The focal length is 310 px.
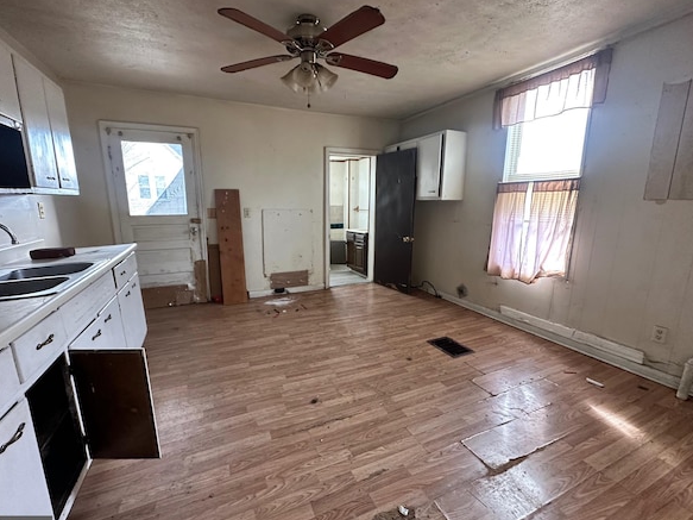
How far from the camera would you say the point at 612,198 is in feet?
8.09

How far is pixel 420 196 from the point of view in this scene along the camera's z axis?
4.11 meters

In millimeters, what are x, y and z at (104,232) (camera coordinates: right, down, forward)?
(-2803, -317, 3475)

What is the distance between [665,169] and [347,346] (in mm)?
2702

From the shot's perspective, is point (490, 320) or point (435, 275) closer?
point (490, 320)

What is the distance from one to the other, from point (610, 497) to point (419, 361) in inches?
52.2

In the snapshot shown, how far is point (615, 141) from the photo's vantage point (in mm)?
2415

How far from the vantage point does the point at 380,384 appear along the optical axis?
7.33 feet

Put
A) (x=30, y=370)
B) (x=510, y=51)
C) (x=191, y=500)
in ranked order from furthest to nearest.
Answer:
(x=510, y=51) → (x=191, y=500) → (x=30, y=370)

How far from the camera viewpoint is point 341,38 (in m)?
1.79

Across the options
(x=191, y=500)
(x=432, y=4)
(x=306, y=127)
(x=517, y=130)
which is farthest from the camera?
(x=306, y=127)

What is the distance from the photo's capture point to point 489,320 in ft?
11.4

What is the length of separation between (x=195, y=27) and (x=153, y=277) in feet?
9.08

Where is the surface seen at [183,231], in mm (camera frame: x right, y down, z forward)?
(-2040, -358, 3787)

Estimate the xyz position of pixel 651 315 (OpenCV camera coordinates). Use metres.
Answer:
(2.27, 0.42, 2.33)

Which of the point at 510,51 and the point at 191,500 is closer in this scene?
the point at 191,500

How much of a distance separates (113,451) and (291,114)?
3.96 meters

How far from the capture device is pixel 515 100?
3.08 meters

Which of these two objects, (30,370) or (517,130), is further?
(517,130)

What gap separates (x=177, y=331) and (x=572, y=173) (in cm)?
400

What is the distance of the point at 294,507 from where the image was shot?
4.40ft

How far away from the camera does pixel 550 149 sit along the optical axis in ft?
9.40

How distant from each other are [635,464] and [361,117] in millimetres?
4525
